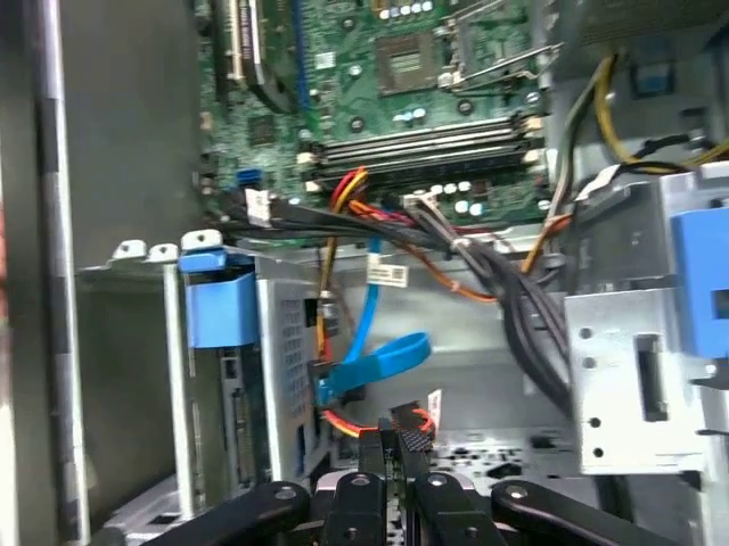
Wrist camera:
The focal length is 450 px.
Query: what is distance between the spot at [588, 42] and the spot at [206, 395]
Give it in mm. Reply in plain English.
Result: The 3D distance between the spot at [588, 42] and the spot at [206, 395] comes to 279 millimetres.
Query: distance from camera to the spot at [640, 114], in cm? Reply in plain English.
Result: Measured from the camera, the spot at [640, 114] is 29.0 centimetres away.
